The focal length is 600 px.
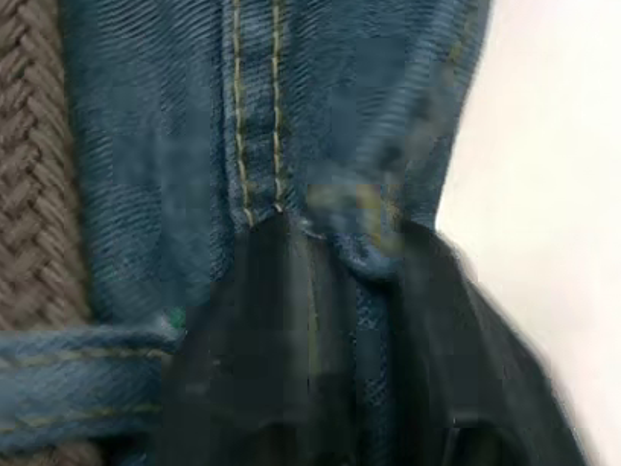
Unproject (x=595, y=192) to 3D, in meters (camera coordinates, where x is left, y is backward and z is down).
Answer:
(-0.082, -0.171, -0.012)

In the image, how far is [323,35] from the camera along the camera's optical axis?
0.105 meters

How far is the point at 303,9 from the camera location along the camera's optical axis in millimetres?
106

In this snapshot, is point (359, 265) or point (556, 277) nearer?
point (359, 265)

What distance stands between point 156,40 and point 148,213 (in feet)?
0.106

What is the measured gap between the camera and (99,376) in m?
0.073

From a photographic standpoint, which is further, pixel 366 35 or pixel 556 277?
pixel 556 277

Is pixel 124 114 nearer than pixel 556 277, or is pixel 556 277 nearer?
pixel 124 114

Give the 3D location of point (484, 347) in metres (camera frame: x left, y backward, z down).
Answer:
(-0.019, -0.066, 0.012)

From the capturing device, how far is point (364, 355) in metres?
0.077

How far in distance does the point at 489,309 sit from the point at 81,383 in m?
0.049

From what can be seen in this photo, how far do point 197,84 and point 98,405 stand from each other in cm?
5.7

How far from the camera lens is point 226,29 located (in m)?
0.104

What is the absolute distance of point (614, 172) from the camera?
0.172m

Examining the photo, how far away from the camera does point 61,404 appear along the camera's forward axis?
70 millimetres

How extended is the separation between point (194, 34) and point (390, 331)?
6.5 cm

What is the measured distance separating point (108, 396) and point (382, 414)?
0.108 feet

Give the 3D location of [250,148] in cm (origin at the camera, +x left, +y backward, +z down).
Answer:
(1.0, -10.0, -1.4)

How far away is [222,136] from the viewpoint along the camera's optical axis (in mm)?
101

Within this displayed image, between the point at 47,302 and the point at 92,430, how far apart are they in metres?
0.019

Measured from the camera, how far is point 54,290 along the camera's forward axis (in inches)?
3.15
